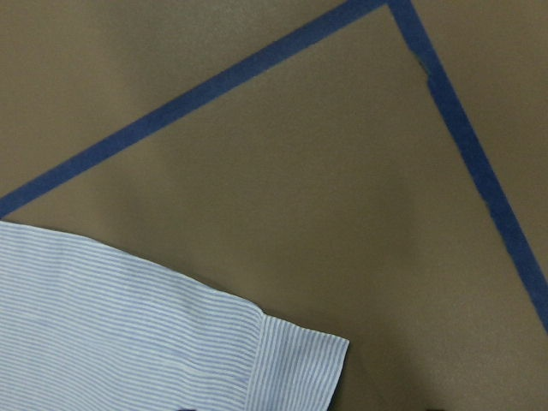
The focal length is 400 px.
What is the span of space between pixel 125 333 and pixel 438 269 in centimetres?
16.2

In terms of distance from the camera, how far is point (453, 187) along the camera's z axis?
0.186 m

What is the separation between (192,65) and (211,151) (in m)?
0.044

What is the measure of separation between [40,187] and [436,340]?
8.71 inches

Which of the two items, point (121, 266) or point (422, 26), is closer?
point (422, 26)

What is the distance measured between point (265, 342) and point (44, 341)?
0.125 meters

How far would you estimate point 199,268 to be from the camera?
208mm

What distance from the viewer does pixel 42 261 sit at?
21.6 cm

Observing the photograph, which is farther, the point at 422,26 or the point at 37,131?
the point at 37,131

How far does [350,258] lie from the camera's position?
0.196 metres

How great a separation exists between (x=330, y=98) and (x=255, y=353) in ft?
0.432

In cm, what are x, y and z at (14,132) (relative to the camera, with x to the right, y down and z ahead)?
(-14.2, -3.9, 21.5)

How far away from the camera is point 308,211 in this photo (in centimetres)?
19.7

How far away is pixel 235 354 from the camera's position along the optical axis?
20.2 cm

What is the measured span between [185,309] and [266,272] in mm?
46

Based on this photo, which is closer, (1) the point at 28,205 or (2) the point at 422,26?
(2) the point at 422,26

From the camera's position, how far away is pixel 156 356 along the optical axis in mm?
206

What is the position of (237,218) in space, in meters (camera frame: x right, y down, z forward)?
(-0.019, 0.007, 0.202)

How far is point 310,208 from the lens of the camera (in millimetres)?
196

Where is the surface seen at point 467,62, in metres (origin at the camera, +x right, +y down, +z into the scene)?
(0.088, -0.065, 0.181)

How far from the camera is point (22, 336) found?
22.1 centimetres
